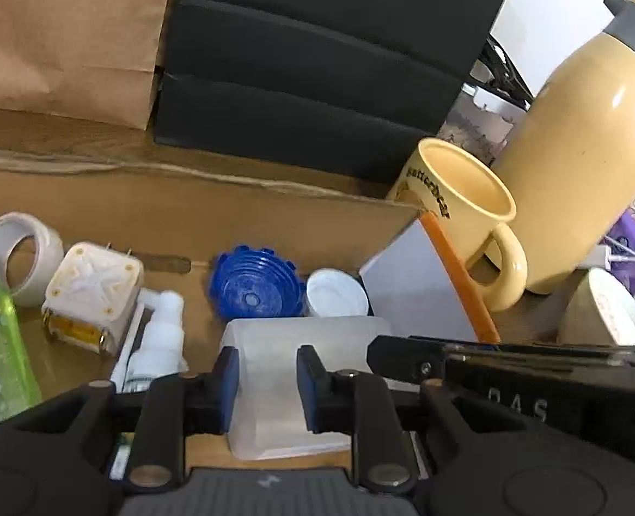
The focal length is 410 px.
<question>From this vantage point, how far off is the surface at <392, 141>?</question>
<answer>14.4 inches</answer>
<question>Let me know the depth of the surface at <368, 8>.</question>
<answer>10.7 inches</answer>
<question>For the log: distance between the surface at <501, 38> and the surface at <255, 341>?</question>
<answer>18.8 inches</answer>
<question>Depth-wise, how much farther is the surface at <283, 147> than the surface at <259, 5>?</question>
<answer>3.7 inches</answer>
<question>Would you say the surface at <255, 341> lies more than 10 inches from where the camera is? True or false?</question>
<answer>false</answer>
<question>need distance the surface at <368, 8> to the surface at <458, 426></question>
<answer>11.8 inches</answer>
